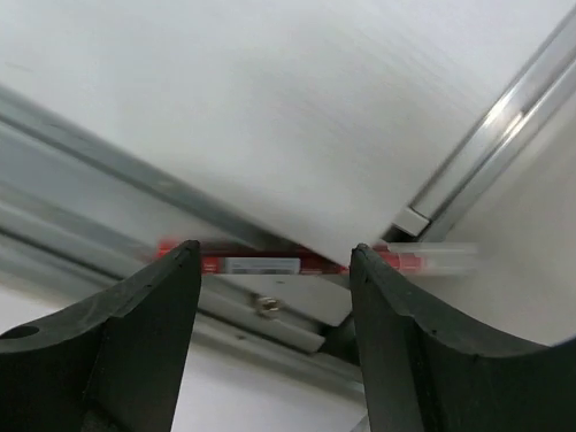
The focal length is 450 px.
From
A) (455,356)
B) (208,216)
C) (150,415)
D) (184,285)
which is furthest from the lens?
(208,216)

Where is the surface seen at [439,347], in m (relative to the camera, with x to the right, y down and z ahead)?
(0.021, 0.018, 0.062)

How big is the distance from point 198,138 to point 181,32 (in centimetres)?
3.4

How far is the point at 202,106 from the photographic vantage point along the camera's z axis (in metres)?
0.142

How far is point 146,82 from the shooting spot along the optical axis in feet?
0.446

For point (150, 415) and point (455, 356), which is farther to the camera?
point (150, 415)

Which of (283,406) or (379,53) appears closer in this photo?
(379,53)

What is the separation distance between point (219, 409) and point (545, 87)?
0.201 metres

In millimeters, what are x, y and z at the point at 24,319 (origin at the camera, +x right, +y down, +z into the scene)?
(-96, 38, 166)

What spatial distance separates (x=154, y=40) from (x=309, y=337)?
15.3 cm

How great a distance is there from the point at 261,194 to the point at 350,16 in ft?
0.217

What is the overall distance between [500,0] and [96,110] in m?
0.132

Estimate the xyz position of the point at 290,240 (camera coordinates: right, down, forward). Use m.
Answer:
(0.001, 0.010, 0.188)

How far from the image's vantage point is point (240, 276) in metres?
0.197

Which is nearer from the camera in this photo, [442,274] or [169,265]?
[169,265]

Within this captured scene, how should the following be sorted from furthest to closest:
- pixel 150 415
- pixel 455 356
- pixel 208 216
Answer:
1. pixel 208 216
2. pixel 150 415
3. pixel 455 356

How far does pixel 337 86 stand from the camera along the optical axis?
14.4cm

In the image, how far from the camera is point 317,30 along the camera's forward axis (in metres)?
0.134

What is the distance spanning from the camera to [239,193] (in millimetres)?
160

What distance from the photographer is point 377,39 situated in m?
0.138

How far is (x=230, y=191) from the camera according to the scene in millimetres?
159

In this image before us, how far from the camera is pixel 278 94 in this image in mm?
143
